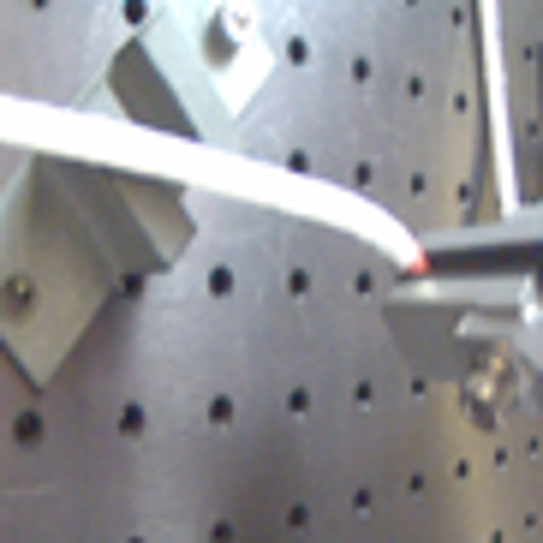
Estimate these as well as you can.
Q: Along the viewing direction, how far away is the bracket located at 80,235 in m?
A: 0.135
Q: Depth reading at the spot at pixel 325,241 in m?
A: 0.180
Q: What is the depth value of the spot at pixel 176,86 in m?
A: 0.124
